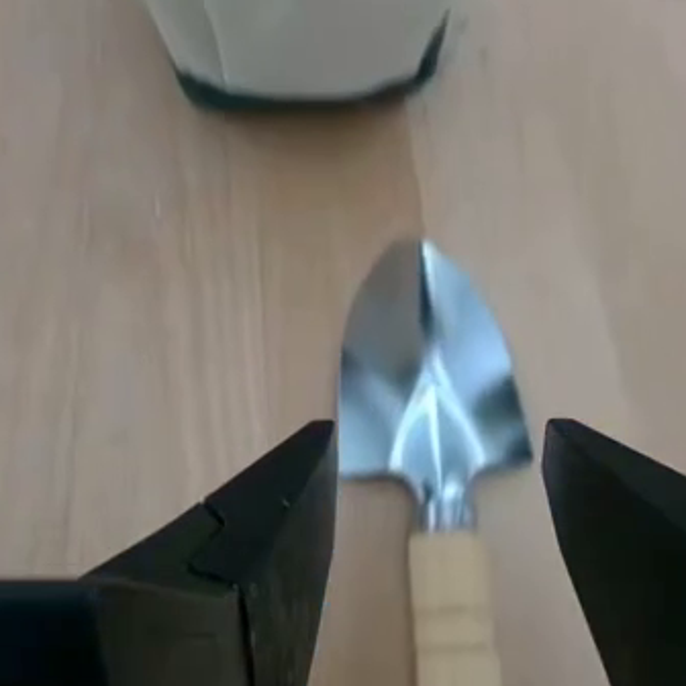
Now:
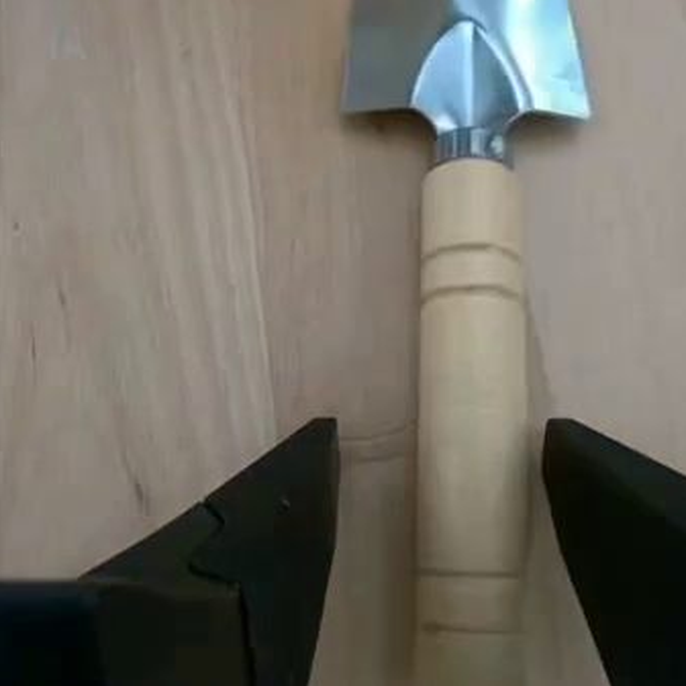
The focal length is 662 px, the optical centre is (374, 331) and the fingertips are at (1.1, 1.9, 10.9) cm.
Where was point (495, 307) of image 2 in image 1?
[477, 664]
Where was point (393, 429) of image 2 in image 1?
out of view
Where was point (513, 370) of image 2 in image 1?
out of view
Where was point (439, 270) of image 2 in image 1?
[430, 629]
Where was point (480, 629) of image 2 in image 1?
out of view
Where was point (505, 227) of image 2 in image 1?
[477, 587]
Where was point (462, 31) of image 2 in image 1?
[427, 394]
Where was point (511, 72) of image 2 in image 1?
[469, 430]
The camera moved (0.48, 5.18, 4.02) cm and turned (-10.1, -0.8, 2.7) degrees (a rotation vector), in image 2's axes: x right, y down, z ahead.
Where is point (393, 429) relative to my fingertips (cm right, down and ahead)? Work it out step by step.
In image 1: out of view, so can't triangulate
Estimated depth ~ 11.2 cm
Right of the camera = (x - centre x) * depth / focal length = (393 - 374) * 11.2 / 662 = 0.3 cm
Down from the camera = (y - centre y) * depth / focal length = (429 - 331) * 11.2 / 662 = 1.7 cm
From the fingertips = (right, down, depth) - fingertips = (0.3, 1.7, 11.2) - (1.1, 1.9, 10.9) = (-0.8, -0.2, 0.3) cm
Between the fingers? yes
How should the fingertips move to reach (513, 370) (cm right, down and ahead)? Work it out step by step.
In image 1: out of view, so can't triangulate
Estimated depth ~ 10.7 cm
Right of the camera = (x - centre x) * depth / focal length = (513 - 374) * 10.7 / 662 = 2.2 cm
Down from the camera = (y - centre y) * depth / focal length = (370 - 331) * 10.7 / 662 = 0.6 cm
From the fingertips = (right, down, depth) - fingertips = (2.2, 0.6, 10.7) - (1.1, 1.9, 10.9) = (1.1, -1.3, -0.2) cm
Between the fingers? maybe
